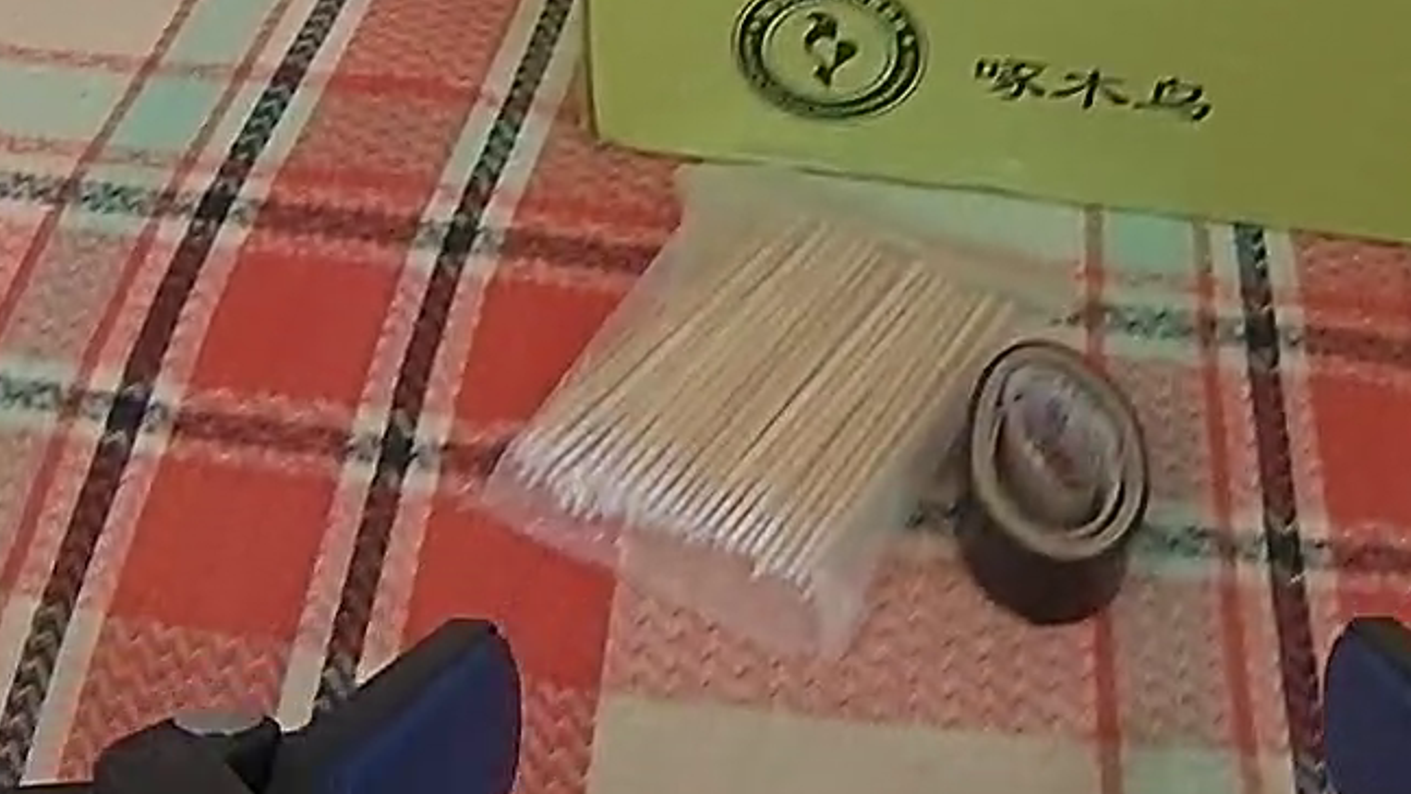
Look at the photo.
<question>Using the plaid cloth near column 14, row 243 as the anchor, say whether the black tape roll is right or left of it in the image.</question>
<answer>Right.</answer>
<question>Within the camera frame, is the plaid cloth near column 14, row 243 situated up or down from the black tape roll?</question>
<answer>Up.</answer>
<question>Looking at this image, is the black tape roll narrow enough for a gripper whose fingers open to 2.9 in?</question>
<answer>Yes.</answer>
